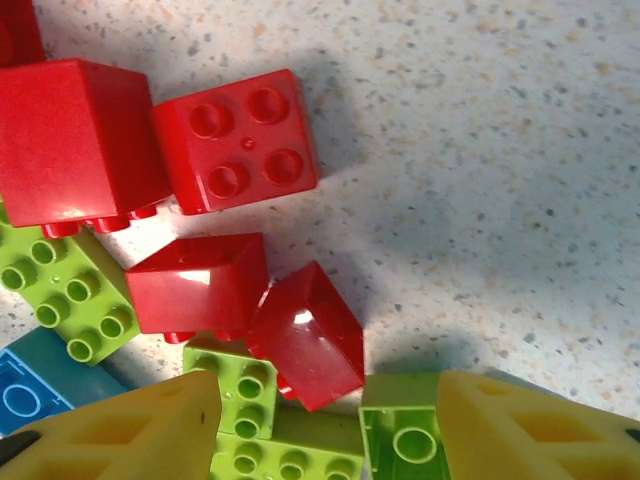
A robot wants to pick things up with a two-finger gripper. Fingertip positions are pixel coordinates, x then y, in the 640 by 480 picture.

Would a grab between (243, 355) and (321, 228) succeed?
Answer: Yes

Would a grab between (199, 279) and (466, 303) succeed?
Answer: No

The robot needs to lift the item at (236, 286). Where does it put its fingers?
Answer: [[133, 262], [394, 330]]

